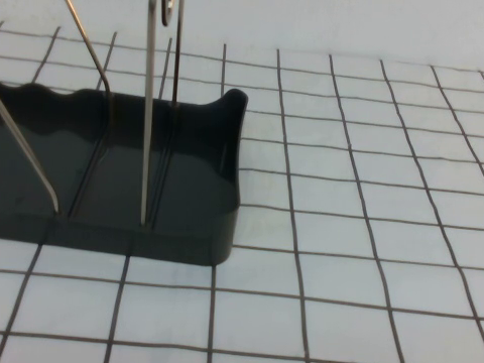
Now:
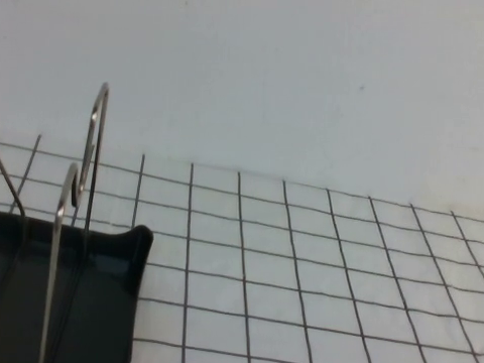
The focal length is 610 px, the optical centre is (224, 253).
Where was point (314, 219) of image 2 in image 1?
[420, 92]
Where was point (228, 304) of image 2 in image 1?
[335, 170]
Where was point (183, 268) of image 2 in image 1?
[281, 141]
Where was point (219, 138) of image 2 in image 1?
[305, 15]
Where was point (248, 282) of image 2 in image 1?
[355, 151]
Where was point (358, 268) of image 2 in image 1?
[478, 134]
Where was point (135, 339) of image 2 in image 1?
[240, 200]
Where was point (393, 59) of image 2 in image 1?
out of view
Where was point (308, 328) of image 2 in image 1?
[430, 190]
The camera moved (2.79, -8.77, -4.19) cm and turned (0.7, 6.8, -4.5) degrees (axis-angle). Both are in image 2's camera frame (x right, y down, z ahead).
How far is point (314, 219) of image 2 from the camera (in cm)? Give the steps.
Same point in image 1: (420, 92)
Lens distortion: small
Corrected for the turn = (420, 92) rotated by (-0.7, -6.8, 4.5) degrees = (354, 117)
Disparity in y = 117 - 219 = -102 px
Pixels from centre = 117 - 253 = -136 px
Depth = (focal length · move down - pixels from centre · move ahead) / disparity = (610 · (-8.77) - (-136) · (-4.19)) / (-102) = (-5349.7 - 569.84) / (-102) = -5919.54 / (-102) = 58.0 cm
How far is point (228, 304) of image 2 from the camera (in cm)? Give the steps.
Same point in image 1: (335, 170)
Lens distortion: small
Corrected for the turn = (335, 170) rotated by (-0.7, -6.8, 4.5) degrees = (267, 185)
Disparity in y = 185 - 304 = -119 px
Pixels from centre = 185 - 253 = -68 px
Depth = (focal length · move down - pixels from centre · move ahead) / disparity = (610 · (-8.77) - (-68) · (-4.19)) / (-119) = (-5349.7 - 284.92) / (-119) = -5634.62 / (-119) = 47.3 cm
